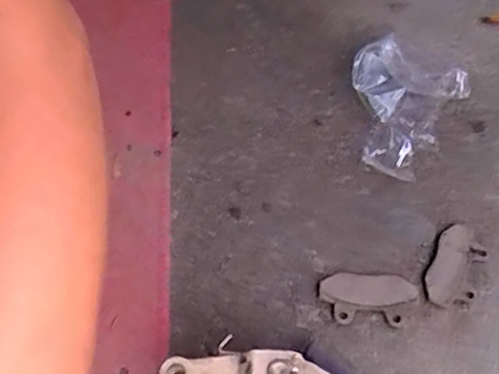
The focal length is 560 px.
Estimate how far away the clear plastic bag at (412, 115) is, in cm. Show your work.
Opposite edges: (426, 55), (367, 165)
Actual size ≈ 11.6 cm
Size in the image = √((426 - 367)² + (165 - 55)²) = 125 px
Depth = focal length · actual size / size in the image = 560 · 11.6 / 125 = 52.0 cm
